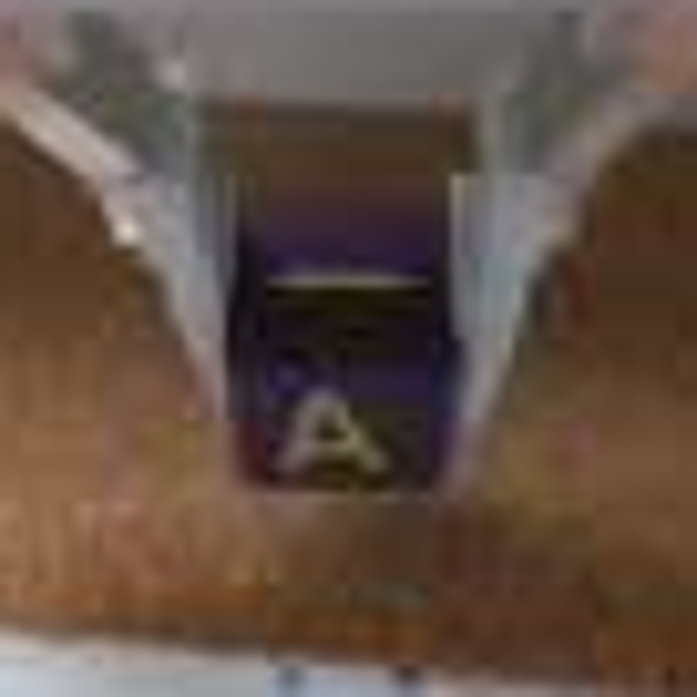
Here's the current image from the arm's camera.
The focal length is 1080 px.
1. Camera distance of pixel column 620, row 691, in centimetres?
18.2
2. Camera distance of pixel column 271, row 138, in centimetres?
40.3
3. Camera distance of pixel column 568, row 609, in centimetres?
19.6
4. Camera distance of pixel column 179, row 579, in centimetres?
20.3
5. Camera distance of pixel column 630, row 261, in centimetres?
31.8
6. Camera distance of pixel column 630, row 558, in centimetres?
20.7
